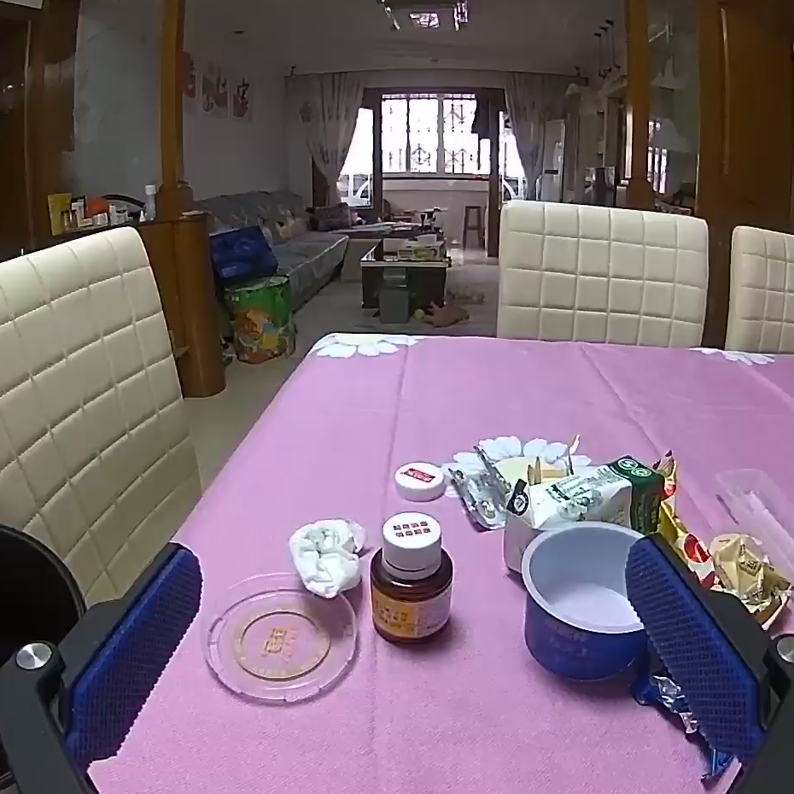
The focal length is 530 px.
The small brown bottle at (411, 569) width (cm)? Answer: I'd put it at 4.2 centimeters.
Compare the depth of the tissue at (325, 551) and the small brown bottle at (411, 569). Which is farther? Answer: The tissue, by depth.
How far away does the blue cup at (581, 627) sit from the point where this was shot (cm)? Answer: Close to 21.9 centimeters.
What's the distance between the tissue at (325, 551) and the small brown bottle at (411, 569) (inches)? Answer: Best guess: 2.9 inches.
